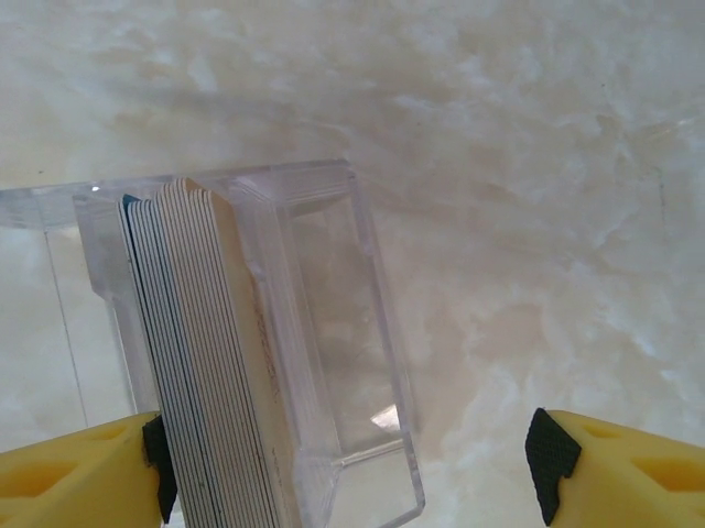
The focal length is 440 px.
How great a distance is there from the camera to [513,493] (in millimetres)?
181

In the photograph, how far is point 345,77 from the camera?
0.562 ft

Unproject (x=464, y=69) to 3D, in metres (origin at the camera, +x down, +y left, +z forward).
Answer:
(-0.086, -0.048, 0.186)

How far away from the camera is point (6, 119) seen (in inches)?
5.50

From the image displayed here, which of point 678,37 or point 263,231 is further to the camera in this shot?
point 678,37

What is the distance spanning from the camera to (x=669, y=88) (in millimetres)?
216

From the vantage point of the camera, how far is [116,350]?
14.4cm

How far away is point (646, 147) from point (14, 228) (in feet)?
0.88

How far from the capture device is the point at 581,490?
74 mm

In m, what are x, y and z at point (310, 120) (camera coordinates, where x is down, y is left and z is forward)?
(-0.057, 0.016, 0.166)

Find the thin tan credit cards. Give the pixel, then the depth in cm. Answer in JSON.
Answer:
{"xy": [209, 363], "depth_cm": 8.2}

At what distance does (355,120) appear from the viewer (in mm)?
171

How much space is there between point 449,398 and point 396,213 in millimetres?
78

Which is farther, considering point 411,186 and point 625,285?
point 625,285

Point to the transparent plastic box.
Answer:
(342,330)

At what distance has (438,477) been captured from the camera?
0.17 meters

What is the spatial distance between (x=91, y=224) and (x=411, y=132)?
0.12 metres

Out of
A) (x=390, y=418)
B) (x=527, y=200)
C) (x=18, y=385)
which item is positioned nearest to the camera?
(x=18, y=385)
